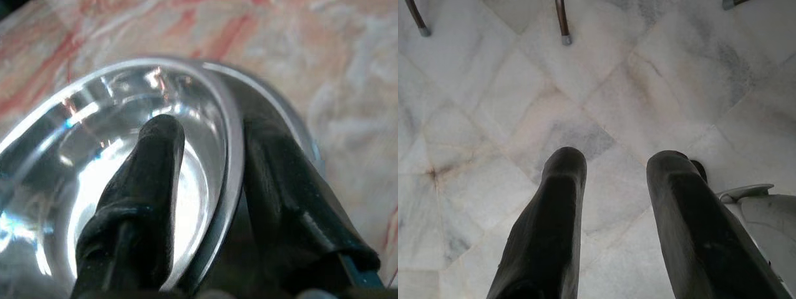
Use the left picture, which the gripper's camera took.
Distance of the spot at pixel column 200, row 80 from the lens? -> approximately 12.2 centimetres
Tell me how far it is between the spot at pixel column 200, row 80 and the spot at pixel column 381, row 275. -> approximately 11.0 centimetres
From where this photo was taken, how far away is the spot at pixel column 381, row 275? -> approximately 10.4 centimetres
